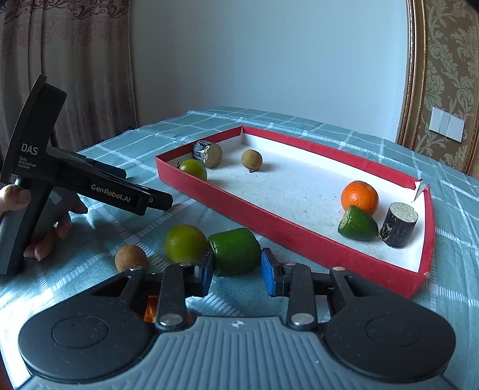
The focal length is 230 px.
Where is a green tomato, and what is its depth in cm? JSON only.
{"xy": [193, 167], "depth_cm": 25.3}
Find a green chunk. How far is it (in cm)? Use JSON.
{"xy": [236, 249], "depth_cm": 14.1}
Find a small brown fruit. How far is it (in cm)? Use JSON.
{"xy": [251, 160], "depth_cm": 29.5}
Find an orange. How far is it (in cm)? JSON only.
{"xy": [358, 194], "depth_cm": 20.5}
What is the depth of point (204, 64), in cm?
84.8
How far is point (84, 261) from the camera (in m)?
0.164
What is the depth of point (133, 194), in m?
0.165
